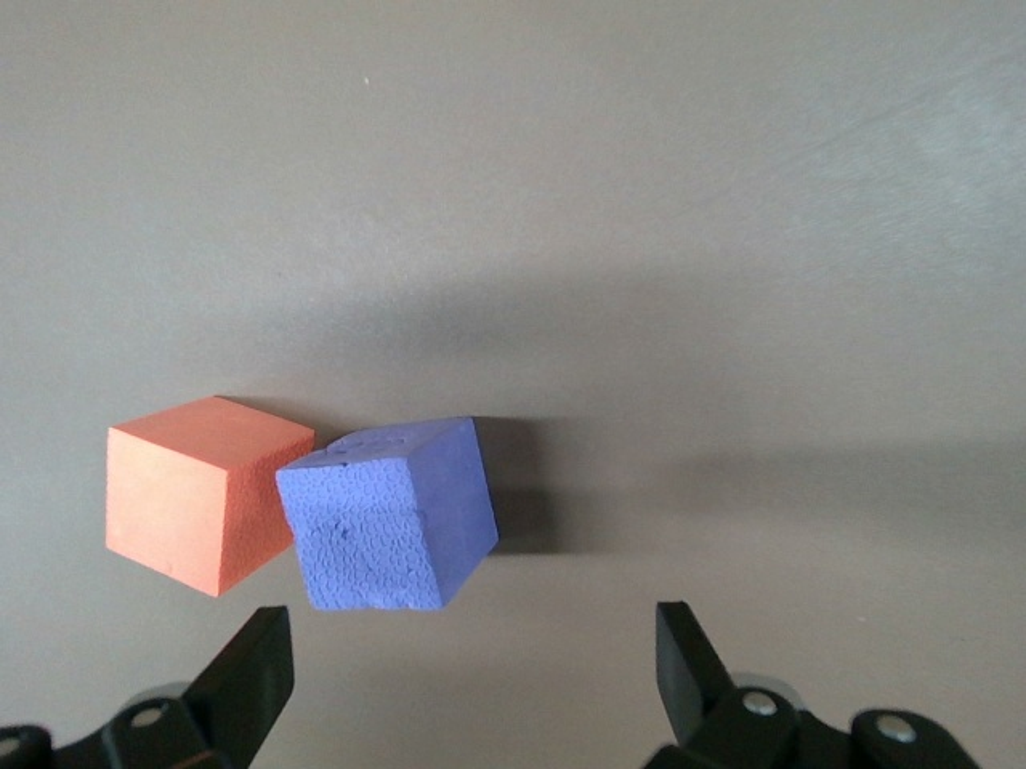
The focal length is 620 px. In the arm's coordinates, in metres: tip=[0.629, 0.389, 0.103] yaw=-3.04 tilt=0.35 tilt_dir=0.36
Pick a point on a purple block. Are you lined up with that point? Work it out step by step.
Purple block: at (390, 516)
Spot straight below the gripper: (572, 481)
Offset right in the image ≈ -0.051 m
Offset up in the image ≈ 0.002 m
Image right, in the arm's axes = (cos(yaw), sin(yaw)) = (cos(-3.04), sin(-3.04)) = (-0.995, -0.101)
Image up, in the arm's axes = (-sin(yaw), cos(yaw)) = (0.101, -0.995)
Move = offset right * image right + offset up * image up = -0.051 * (-0.995, -0.101) + 0.002 * (0.101, -0.995) = (0.051, 0.003) m
New position = tip + move = (0.629, 0.389) + (0.051, 0.003) = (0.680, 0.392) m
Distance to move = sqrt(0.051^2 + 0.003^2) = 0.051 m
Lined up (within 0.02 m)? 0.051 >= 0.02, so no
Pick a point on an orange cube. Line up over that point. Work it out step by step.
Orange cube: at (194, 505)
Spot straight below the gripper: (572, 481)
Offset right in the image ≈ -0.141 m
Offset up in the image ≈ -0.005 m
Image right, in the arm's axes = (cos(yaw), sin(yaw)) = (cos(-3.04), sin(-3.04)) = (-0.995, -0.101)
Image up, in the arm's axes = (-sin(yaw), cos(yaw)) = (0.101, -0.995)
Move = offset right * image right + offset up * image up = -0.141 * (-0.995, -0.101) + (-0.005) * (0.101, -0.995) = (0.140, 0.019) m
New position = tip + move = (0.629, 0.389) + (0.140, 0.019) = (0.769, 0.408) m
Distance to move = sqrt(0.140^2 + 0.019^2) = 0.141 m
Already lined up (within 0.02 m)? 0.141 >= 0.02, so no
